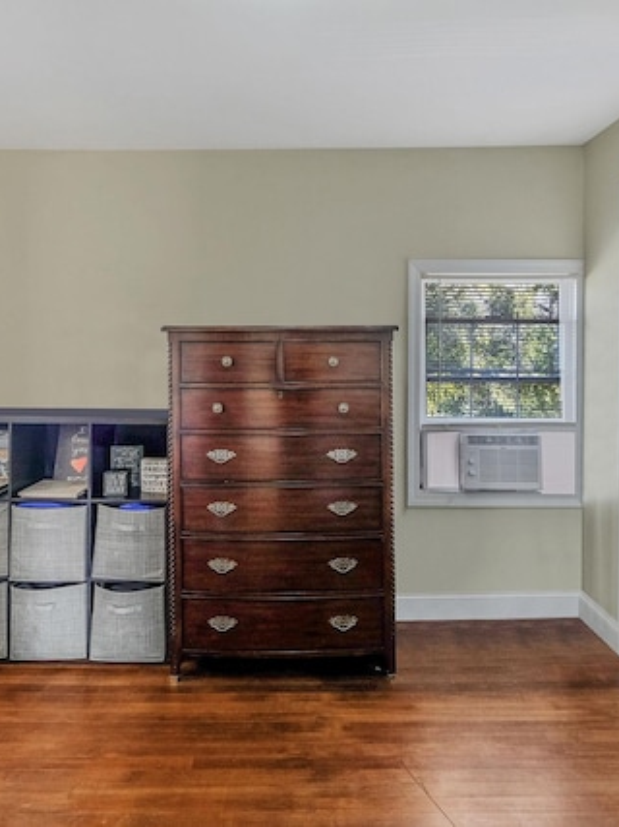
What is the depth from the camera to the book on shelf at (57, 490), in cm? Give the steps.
Opposite edges: (19, 491), (87, 492)
Real size parallel to the image plane ~ 31.5 cm
Size in pixels = sqrt((87 - 19)**2 + (492 - 491)**2) = 68 px
Focal length ~ 720 px
Distance from the camera = focal length * real size / size in pixels = 720 * 31.5 / 68 = 333.5 cm
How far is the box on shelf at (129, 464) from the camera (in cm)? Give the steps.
Opposite edges: (132, 444), (132, 488)
Real size parallel to the image plane ~ 20.3 cm
Size in pixels = 488 - 444 = 44 px
Distance from the camera = focal length * real size / size in pixels = 720 * 20.3 / 44 = 332.2 cm
